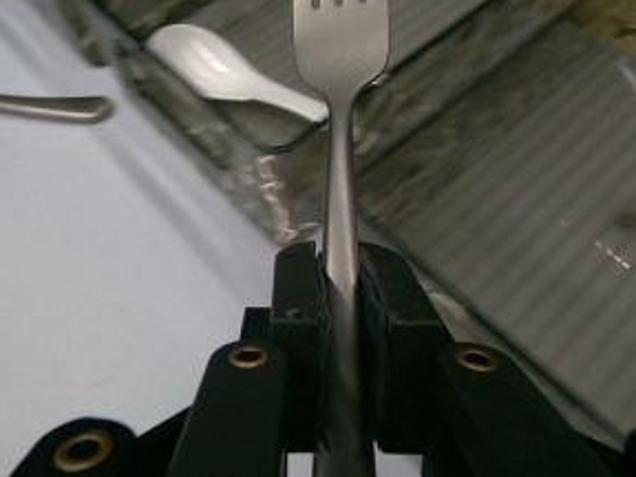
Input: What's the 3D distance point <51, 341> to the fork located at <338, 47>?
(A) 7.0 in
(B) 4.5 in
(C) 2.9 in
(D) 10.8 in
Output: A
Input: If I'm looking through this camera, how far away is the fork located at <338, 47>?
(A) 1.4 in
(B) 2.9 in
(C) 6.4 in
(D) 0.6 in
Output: C
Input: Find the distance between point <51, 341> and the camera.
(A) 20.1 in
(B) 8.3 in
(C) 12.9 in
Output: B
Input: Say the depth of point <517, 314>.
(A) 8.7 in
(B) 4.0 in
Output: A
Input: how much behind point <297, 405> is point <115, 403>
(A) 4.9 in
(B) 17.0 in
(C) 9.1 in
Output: A
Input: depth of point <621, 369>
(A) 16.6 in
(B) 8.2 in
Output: B
